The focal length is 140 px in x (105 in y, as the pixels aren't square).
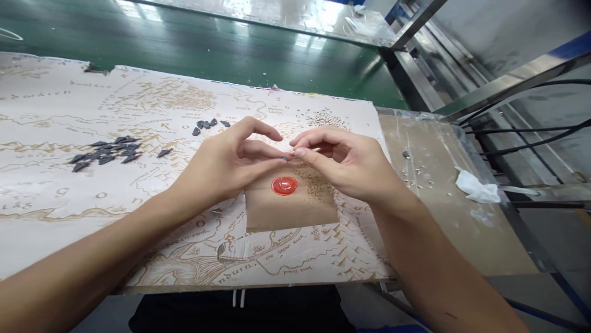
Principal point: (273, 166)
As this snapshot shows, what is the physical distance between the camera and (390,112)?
352 mm

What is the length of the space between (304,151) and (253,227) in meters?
0.15

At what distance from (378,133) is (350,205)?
21.8 centimetres

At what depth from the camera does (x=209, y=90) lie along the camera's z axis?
0.29 m

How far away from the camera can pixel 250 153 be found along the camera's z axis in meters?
0.18

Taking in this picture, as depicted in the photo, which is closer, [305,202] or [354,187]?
[354,187]

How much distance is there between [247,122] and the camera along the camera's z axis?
5.67 inches

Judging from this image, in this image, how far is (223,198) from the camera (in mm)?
150

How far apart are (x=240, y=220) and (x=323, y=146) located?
18.3cm

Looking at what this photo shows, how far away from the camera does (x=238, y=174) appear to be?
0.506ft

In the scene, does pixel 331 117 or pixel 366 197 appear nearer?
pixel 366 197

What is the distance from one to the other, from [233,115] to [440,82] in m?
0.65

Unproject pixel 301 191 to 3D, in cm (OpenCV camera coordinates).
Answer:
(4.5, 5.3, 22.9)

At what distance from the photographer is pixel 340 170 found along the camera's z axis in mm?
151

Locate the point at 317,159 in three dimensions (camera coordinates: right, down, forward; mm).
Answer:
(50, -11, 164)

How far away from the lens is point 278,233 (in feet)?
0.67

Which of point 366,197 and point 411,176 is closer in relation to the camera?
point 366,197

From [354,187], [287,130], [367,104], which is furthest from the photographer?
[367,104]

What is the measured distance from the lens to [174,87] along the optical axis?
0.909 ft

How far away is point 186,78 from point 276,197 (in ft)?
1.16

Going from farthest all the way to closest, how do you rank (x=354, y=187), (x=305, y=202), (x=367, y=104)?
(x=367, y=104) → (x=305, y=202) → (x=354, y=187)

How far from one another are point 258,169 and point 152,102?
266 millimetres

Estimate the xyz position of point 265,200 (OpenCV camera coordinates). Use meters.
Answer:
(-0.011, 0.067, 0.212)
